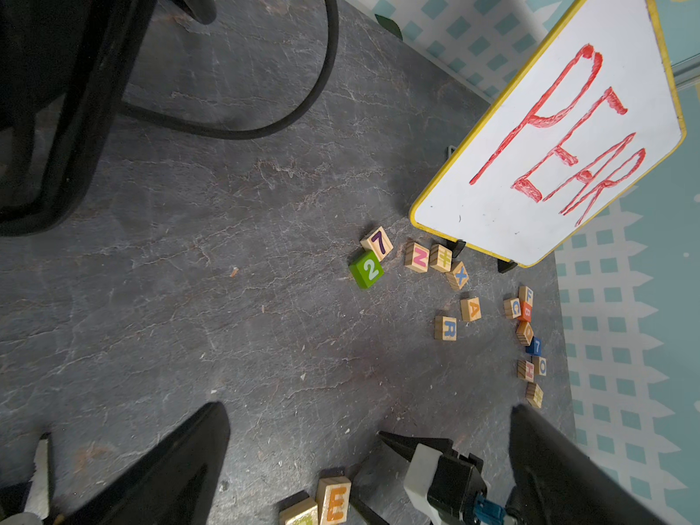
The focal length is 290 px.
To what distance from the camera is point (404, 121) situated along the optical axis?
0.411 m

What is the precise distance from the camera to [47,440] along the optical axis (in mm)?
181

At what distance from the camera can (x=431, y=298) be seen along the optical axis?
1.318 feet

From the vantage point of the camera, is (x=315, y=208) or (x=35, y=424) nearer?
(x=35, y=424)

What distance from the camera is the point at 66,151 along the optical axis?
15.4 centimetres

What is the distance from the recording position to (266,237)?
10.99 inches

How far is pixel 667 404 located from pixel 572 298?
0.241 metres

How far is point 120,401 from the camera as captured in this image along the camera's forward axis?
21.0 centimetres

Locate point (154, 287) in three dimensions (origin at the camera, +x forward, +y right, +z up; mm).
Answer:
(227, -145, -17)

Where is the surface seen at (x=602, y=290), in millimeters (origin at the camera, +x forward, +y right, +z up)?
(633, 572, -59)

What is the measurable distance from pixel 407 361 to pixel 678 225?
62.3 cm

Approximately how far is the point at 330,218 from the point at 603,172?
15.60 inches

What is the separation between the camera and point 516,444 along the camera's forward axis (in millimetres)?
89

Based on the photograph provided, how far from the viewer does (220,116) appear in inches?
10.51

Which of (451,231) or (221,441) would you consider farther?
(451,231)

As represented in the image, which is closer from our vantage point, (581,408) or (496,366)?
(496,366)

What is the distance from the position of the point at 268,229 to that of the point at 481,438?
1.355 ft
